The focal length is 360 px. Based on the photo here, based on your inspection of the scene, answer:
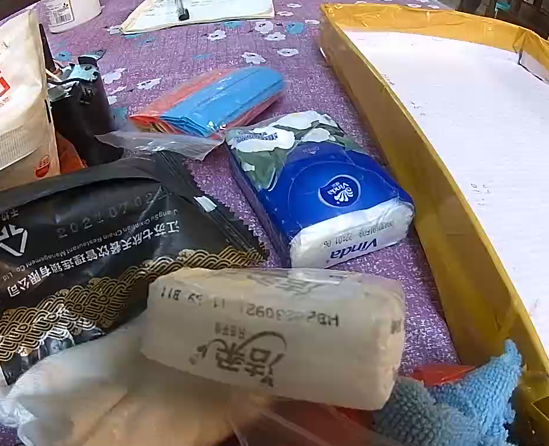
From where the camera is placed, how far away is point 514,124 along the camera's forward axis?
0.207 meters

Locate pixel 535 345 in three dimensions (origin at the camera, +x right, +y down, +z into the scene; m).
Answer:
(0.073, 0.031, 0.076)

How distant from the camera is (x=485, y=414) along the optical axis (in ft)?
0.212

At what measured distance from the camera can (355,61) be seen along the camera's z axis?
0.657 feet

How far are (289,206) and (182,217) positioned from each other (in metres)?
0.043

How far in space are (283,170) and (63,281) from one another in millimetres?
93

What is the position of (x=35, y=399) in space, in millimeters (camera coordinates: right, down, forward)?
(-60, 41, 67)

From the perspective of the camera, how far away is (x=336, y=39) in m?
0.229

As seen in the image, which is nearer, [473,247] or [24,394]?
[24,394]

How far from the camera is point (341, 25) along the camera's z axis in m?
0.273

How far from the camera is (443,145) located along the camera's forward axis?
188 millimetres

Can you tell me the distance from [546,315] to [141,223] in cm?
15.8

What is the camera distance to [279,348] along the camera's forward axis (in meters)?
0.060

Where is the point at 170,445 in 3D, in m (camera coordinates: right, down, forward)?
(-0.024, 0.049, 0.067)

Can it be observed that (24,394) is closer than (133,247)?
Yes

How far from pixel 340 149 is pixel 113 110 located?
16.0 centimetres

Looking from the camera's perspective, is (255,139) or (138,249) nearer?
(138,249)

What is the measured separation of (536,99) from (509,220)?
6.91 inches

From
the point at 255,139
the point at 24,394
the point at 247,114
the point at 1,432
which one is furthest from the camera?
the point at 247,114

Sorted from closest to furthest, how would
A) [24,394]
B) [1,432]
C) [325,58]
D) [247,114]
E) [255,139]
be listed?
[24,394]
[1,432]
[255,139]
[247,114]
[325,58]

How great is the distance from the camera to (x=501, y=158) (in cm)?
18.2

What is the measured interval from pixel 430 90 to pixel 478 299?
18.0 cm

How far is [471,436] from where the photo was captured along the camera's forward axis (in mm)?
61
